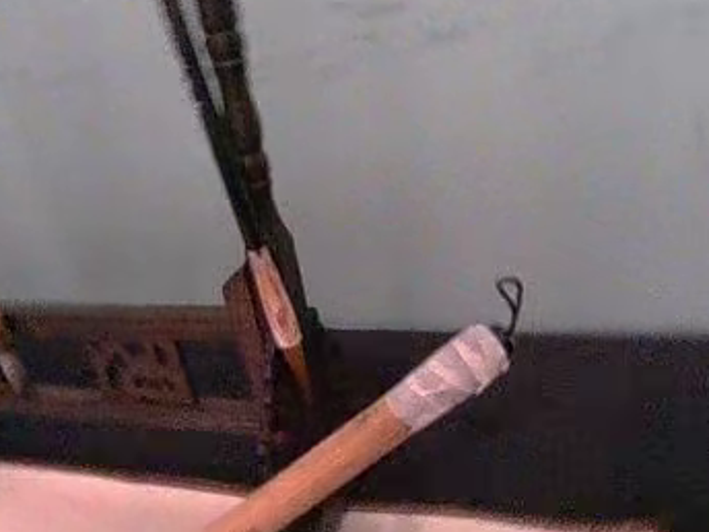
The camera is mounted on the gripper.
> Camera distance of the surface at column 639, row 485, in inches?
Roughly 13.0 in from the viewpoint.
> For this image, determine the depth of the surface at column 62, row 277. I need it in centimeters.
Depth: 56.3 cm.
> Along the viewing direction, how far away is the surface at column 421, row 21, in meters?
0.400 m.
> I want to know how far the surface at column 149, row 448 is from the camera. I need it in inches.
Looks like 16.1 in.
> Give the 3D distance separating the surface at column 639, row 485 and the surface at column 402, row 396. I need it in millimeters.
It's about 168 mm.
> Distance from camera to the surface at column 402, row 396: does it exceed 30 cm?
no
